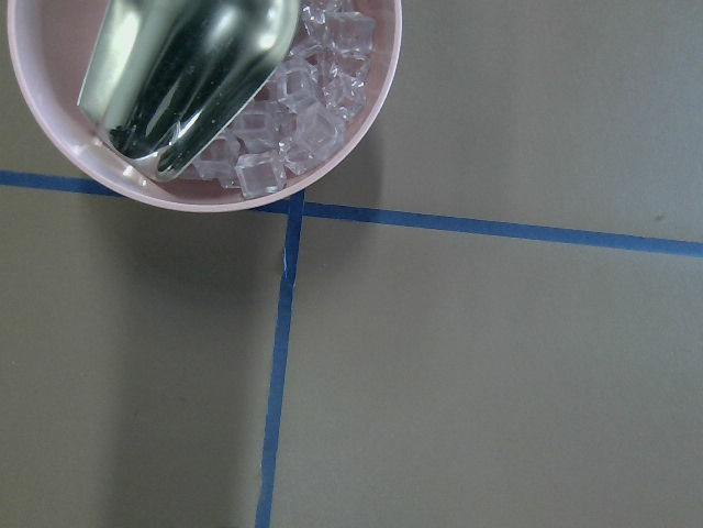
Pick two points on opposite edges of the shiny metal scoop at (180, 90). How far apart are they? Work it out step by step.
Actual span ~ 10.3 cm
Opposite edges: (80, 90), (258, 90)
Span in the image = 258 - 80 = 178 px
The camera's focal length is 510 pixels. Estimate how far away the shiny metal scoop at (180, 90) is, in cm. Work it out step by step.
Distance = focal length * actual span / span in the image = 510 * 10.3 / 178 = 29.5 cm
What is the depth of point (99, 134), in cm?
28.9
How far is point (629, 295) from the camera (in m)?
0.36
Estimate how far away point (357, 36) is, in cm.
30.3
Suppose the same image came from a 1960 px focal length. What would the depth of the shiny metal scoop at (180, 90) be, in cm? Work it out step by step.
Distance = focal length * actual span / span in the image = 1960 * 10.3 / 178 = 113.4 cm
